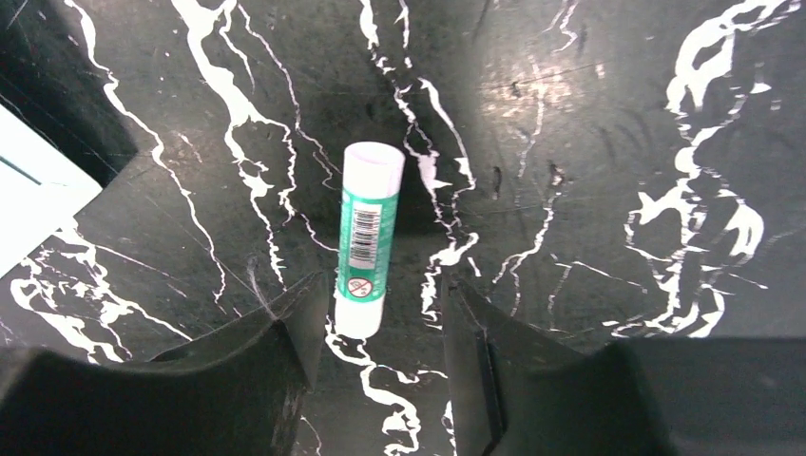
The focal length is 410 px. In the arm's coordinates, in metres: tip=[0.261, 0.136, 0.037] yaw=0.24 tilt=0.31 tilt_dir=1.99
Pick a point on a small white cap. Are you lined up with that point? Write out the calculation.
Small white cap: pixel (359, 315)
Where the gripper would land: (383, 269)
Gap right in the image ≈ -0.011 m
Gap up in the image ≈ -0.023 m
Image right, in the arm's axes = (cos(yaw), sin(yaw)) = (cos(0.24), sin(0.24)) = (0.971, 0.238)
Image up, in the arm's axes = (-sin(yaw), cos(yaw)) = (-0.238, 0.971)
Move = gap right × image right + gap up × image up = -0.011 × (0.971, 0.238) + (-0.023) × (-0.238, 0.971) = (-0.005, -0.025) m
Goal = tip + move = (0.261, 0.136) + (-0.005, -0.025) = (0.256, 0.111) m
Length of the move = √((-0.005)² + (-0.025)²) = 0.025 m
Lined up (within 0.02 m)? 0.025 ≥ 0.02, so no
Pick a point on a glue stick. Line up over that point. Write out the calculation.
Glue stick: pixel (374, 159)
Where the gripper would land: (383, 269)
Gap right in the image ≈ -0.003 m
Gap up in the image ≈ 0.043 m
Image right, in the arm's axes = (cos(yaw), sin(yaw)) = (cos(0.24), sin(0.24)) = (0.971, 0.238)
Image up, in the arm's axes = (-sin(yaw), cos(yaw)) = (-0.238, 0.971)
Move = gap right × image right + gap up × image up = -0.003 × (0.971, 0.238) + 0.043 × (-0.238, 0.971) = (-0.013, 0.041) m
Goal = tip + move = (0.261, 0.136) + (-0.013, 0.041) = (0.248, 0.177) m
Length of the move = √((-0.013)² + 0.041²) = 0.043 m
Lined up already (within 0.02 m)? 0.043 ≥ 0.02, so no
